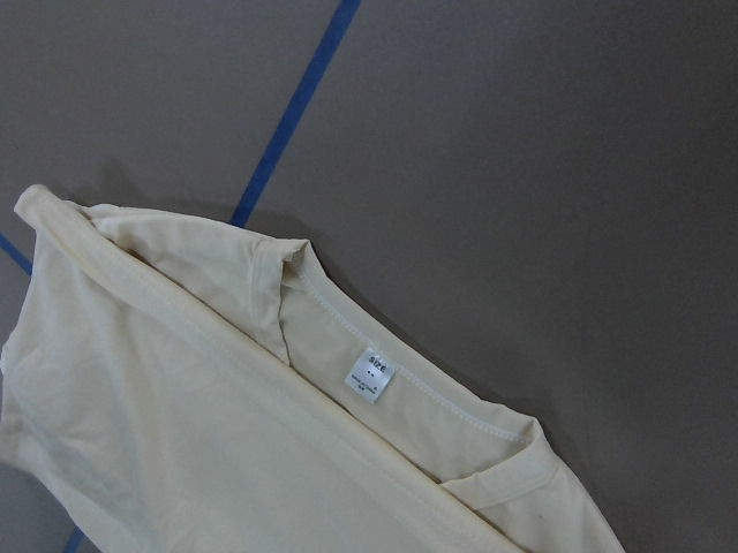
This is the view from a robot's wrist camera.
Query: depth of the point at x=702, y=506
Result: That's 23.4 cm.
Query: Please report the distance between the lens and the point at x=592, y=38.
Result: It's roughly 22.4 cm from the lens.
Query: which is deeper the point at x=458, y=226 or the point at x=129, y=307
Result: My answer is the point at x=129, y=307.
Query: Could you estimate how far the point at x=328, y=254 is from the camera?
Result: Roughly 29.0 cm.
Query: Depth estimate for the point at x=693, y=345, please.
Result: Estimated at 22.7 cm.
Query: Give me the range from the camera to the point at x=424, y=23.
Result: Looks like 25.1 cm.
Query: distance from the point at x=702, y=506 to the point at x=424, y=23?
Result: They're about 25.2 cm apart.
